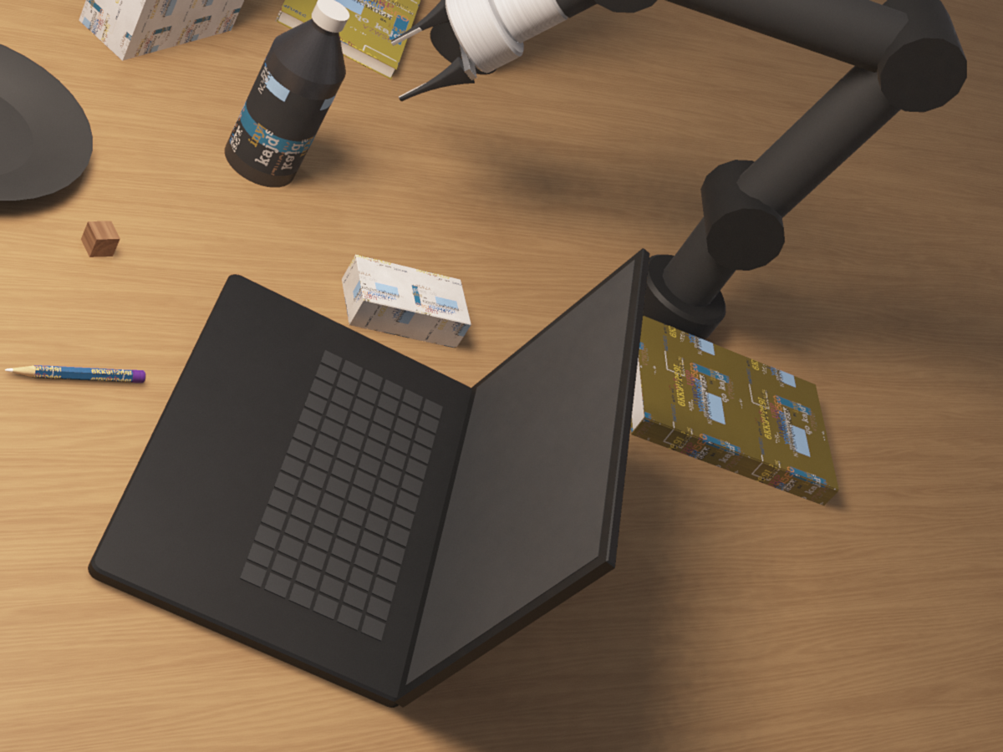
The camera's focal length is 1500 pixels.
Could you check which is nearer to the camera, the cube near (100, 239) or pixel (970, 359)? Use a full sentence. Between the cube near (100, 239) and pixel (970, 359), the lens is nearest to the cube near (100, 239).
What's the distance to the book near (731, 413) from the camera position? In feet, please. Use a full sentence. The book near (731, 413) sits 4.8 feet from the camera.
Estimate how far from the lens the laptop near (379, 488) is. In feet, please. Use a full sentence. The laptop near (379, 488) is at a depth of 3.9 feet.
